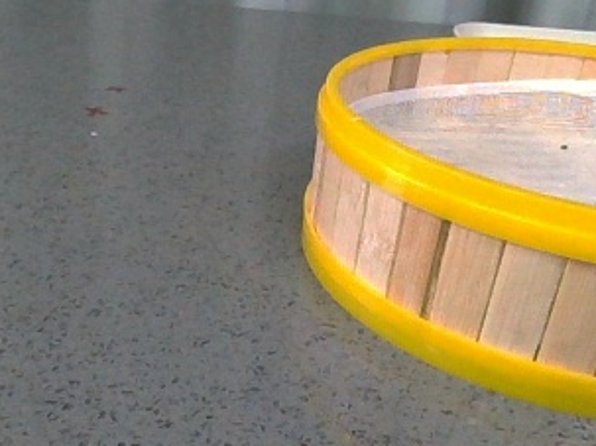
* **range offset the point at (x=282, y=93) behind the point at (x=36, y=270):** 24.3 cm
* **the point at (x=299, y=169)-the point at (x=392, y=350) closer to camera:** The point at (x=392, y=350)
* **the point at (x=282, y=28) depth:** 73.3 cm
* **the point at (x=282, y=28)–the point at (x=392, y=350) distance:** 50.9 cm
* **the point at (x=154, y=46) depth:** 64.0 cm
